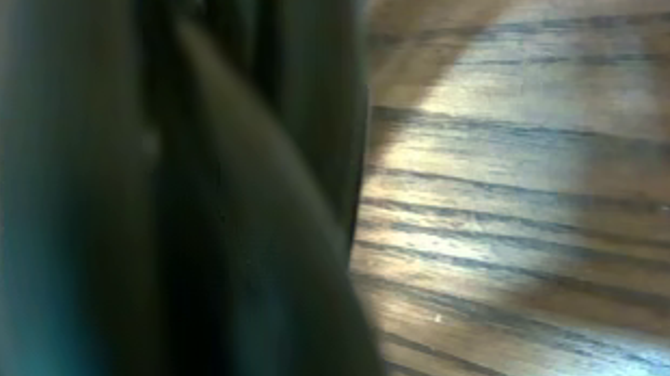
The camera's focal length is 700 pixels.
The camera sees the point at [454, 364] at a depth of 5 inches.
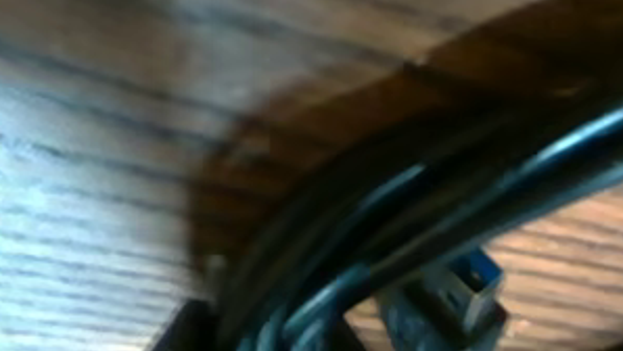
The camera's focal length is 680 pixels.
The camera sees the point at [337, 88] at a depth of 3 inches.
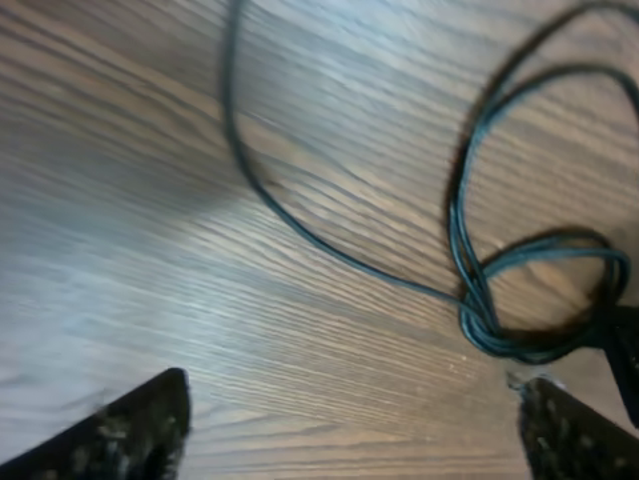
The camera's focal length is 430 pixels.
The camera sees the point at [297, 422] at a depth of 11 inches.
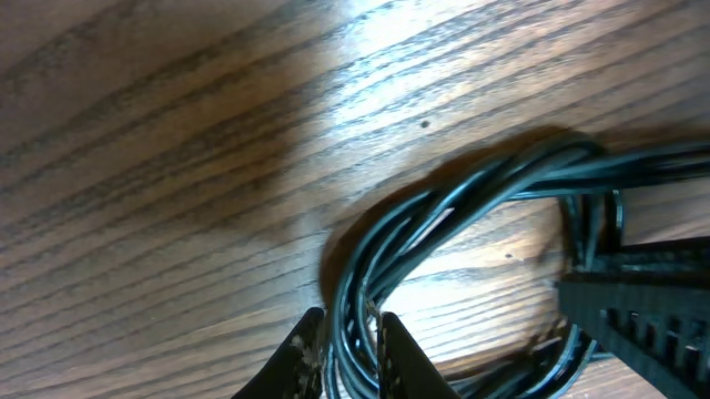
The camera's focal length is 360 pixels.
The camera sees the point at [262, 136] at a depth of 4 inches.
